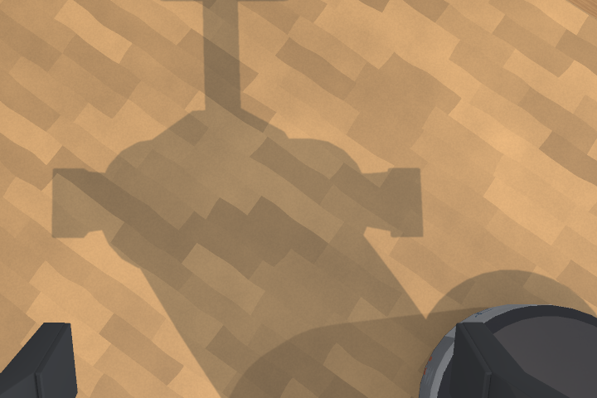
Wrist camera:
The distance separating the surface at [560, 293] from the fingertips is 6.8 inches.
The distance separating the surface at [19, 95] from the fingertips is 7.4 inches.
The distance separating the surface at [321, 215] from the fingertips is 5.1 inches.
